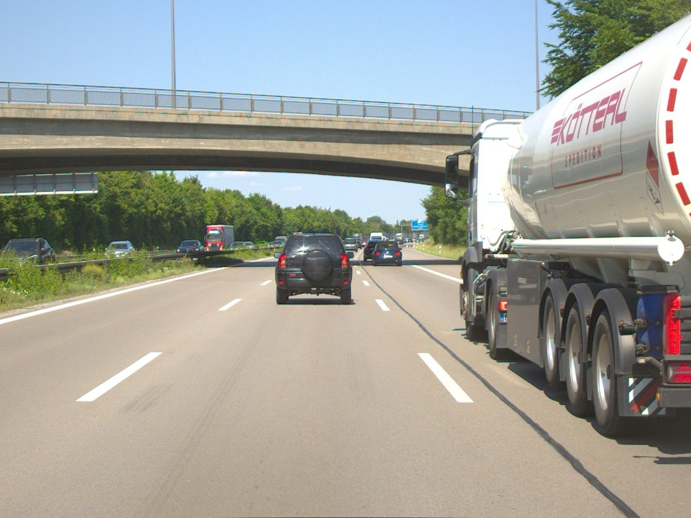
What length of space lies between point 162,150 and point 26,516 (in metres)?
70.9

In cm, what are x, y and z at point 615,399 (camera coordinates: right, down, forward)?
(209, 108, 1148)

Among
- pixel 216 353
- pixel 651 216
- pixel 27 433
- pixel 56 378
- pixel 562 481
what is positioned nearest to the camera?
pixel 562 481

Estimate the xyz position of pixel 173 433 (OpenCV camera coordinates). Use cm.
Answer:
(-135, 136, 1162)

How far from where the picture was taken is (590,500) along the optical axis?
8758 millimetres

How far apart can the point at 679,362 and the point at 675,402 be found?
253 millimetres

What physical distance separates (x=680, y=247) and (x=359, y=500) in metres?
2.76

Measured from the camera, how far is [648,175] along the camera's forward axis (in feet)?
34.8

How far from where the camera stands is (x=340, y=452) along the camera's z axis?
1067 cm

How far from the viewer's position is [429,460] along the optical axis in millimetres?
10241

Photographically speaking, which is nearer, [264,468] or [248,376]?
[264,468]

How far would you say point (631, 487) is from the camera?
931 centimetres

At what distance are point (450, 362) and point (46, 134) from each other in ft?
182

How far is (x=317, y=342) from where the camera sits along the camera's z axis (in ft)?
71.3

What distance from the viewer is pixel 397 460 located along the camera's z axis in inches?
408

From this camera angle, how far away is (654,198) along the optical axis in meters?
10.7

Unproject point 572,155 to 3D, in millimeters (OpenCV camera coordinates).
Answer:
(2078, -943, 13530)

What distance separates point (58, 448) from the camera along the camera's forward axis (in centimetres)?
1077

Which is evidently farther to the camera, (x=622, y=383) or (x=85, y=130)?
(x=85, y=130)

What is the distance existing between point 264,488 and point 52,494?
129cm

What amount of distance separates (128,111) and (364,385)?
196ft

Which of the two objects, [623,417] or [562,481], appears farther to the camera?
[623,417]

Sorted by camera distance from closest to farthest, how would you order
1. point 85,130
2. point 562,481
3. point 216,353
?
point 562,481, point 216,353, point 85,130
